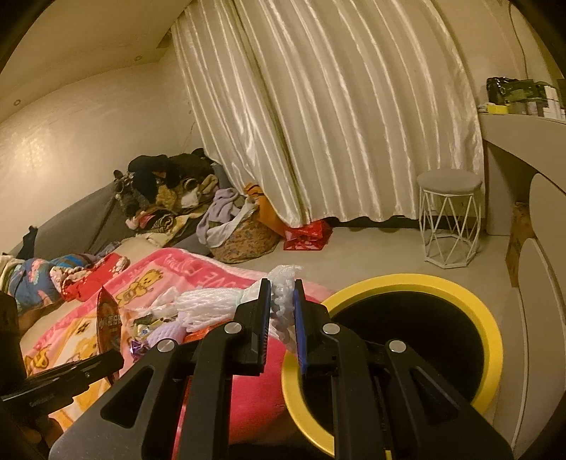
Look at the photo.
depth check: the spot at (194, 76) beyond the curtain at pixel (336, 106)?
Yes.

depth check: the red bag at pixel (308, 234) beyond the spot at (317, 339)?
Yes.

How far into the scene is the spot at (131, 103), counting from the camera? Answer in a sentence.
Looking through the camera, the spot at (131, 103) is about 183.5 cm away.

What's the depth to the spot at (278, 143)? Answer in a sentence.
The spot at (278, 143) has a depth from the camera of 140.2 cm.

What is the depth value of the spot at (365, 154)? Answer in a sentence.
The spot at (365, 154) sits 115.7 cm from the camera.

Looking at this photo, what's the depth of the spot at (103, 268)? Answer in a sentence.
The spot at (103, 268) appears at a camera distance of 94.9 cm.

